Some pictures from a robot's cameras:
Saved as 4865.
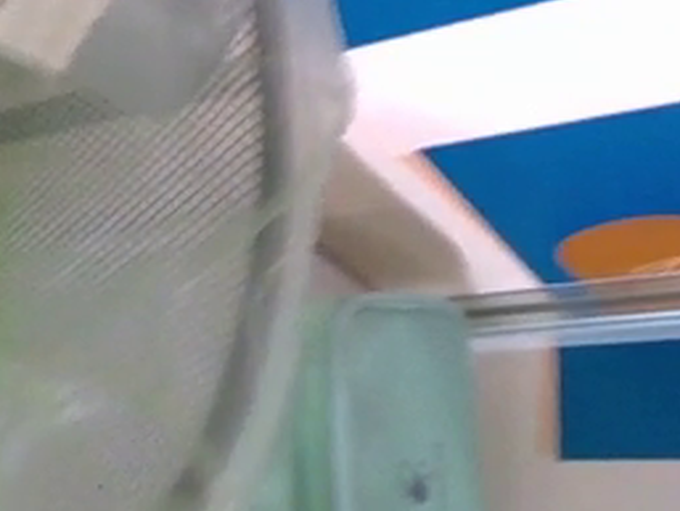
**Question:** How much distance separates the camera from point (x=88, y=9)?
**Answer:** I'd say 212 mm.

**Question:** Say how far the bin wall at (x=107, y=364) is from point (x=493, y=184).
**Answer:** About 543 mm.

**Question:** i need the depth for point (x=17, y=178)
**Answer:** 294 mm from the camera.

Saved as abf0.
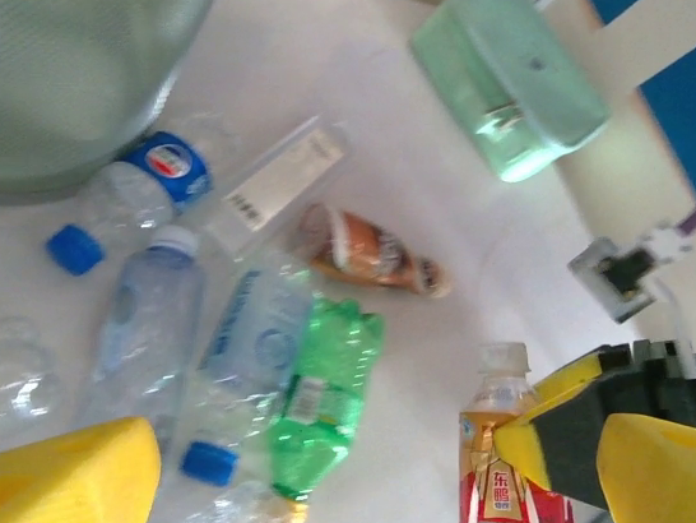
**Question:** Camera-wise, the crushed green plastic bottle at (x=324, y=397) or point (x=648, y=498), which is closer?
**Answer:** Should be point (x=648, y=498).

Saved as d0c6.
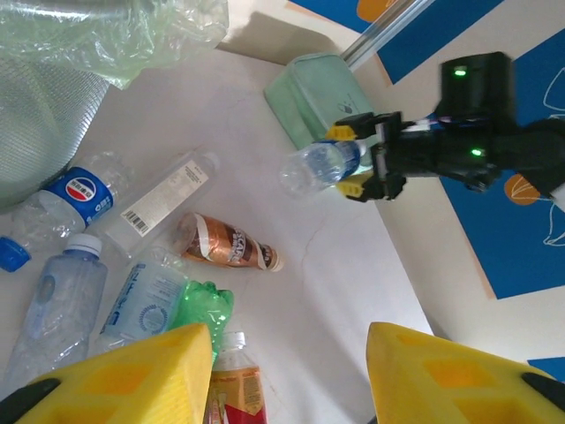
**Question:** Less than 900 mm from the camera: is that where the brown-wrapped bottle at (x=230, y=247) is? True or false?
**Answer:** true

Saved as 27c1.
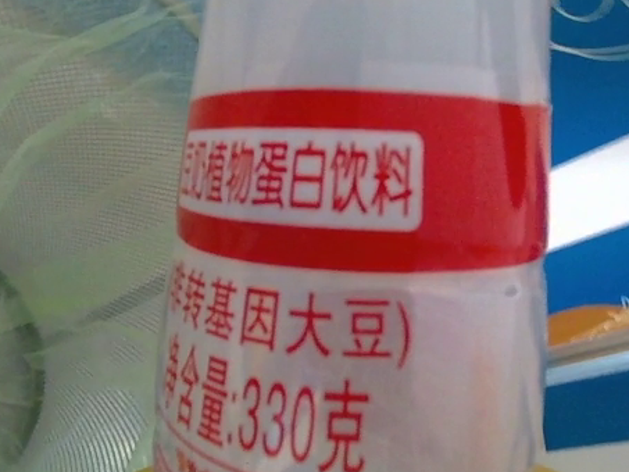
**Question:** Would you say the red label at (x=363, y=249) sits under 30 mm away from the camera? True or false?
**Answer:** false

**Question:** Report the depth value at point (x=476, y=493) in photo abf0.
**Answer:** Roughly 277 mm.

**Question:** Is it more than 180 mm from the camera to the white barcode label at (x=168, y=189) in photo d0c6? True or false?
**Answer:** true

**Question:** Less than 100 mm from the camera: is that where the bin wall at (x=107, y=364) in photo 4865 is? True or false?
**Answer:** false

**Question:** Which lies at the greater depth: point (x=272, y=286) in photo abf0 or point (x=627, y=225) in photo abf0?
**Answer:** That's point (x=627, y=225) in photo abf0.

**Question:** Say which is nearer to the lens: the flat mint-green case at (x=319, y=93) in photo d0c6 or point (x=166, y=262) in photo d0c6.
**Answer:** Point (x=166, y=262) in photo d0c6 is nearer the lens.

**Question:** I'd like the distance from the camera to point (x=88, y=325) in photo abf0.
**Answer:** 335 mm.

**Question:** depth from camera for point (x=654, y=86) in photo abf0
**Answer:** Point (x=654, y=86) in photo abf0 sits about 706 mm away.

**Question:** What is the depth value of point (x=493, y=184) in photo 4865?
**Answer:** Estimated at 762 mm.

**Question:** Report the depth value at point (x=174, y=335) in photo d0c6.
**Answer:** Around 84 mm.

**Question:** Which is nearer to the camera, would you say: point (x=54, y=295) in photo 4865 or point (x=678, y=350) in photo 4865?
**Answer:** Point (x=54, y=295) in photo 4865 is nearer.

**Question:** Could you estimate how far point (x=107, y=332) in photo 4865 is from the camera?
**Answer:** Somewhere near 259 mm.

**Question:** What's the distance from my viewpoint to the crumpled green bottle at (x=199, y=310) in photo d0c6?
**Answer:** 378 mm or so.

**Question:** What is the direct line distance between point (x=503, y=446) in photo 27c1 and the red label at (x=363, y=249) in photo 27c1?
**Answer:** About 28 mm apart.

